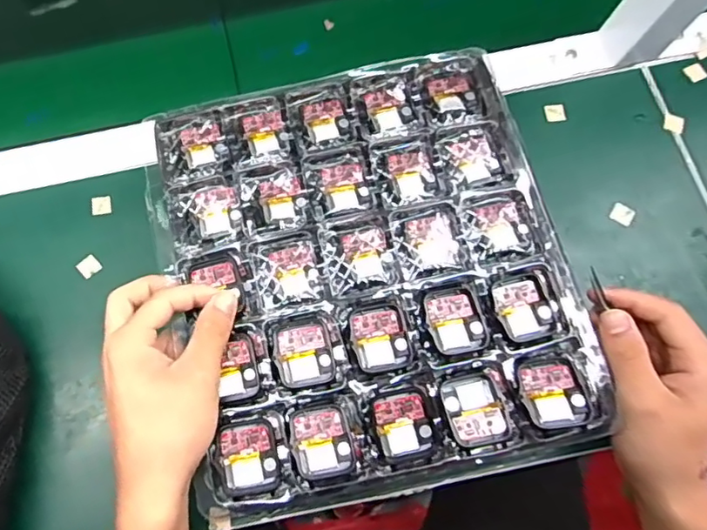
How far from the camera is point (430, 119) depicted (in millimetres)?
416

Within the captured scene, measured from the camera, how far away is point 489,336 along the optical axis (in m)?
0.368

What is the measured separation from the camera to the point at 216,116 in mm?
394

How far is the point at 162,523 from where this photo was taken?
0.290 m

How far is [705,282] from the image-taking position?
1.571 feet

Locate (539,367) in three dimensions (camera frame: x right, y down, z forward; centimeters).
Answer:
(11.4, 6.6, 37.0)

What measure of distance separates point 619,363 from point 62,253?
1.356ft

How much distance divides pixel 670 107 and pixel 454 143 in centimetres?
23.4

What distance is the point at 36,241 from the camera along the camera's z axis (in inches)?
16.40

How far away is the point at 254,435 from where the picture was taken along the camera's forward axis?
0.333 m

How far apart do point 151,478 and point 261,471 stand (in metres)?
0.068

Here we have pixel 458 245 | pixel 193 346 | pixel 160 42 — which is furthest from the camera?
pixel 160 42

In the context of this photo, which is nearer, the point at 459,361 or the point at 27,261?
the point at 459,361

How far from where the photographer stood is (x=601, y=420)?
36.5 cm

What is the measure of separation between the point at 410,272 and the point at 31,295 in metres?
0.298

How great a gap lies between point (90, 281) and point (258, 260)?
0.509 ft

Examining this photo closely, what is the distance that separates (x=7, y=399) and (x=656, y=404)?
42.4 centimetres

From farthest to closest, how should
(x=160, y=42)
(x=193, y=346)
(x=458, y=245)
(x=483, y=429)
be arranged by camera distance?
(x=160, y=42)
(x=458, y=245)
(x=483, y=429)
(x=193, y=346)

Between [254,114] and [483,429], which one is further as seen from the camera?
[254,114]

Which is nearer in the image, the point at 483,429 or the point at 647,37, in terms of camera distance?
the point at 483,429

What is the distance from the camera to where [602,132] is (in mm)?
508

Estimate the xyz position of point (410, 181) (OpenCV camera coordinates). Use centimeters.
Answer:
(3.8, -6.1, 40.7)

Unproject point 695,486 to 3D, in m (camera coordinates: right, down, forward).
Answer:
(0.205, 0.136, 0.374)
